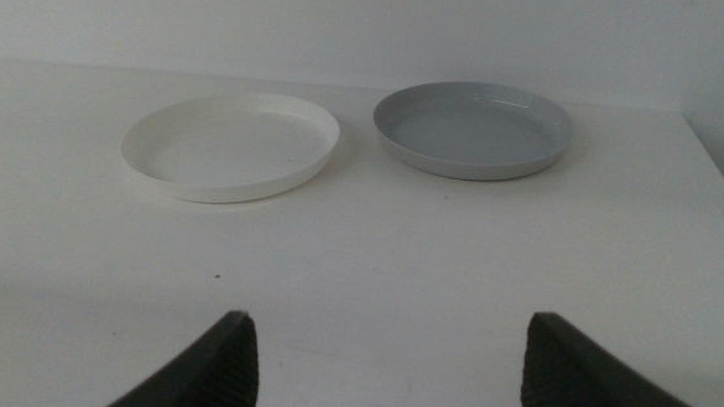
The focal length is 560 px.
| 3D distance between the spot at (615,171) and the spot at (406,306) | 25 cm. |
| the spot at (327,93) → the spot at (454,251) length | 30 cm. |
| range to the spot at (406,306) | 34 cm. |
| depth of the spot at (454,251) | 39 cm. |
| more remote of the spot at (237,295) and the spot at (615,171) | The spot at (615,171). |
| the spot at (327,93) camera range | 62 cm. |
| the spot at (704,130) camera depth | 59 cm. |
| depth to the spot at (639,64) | 57 cm. |
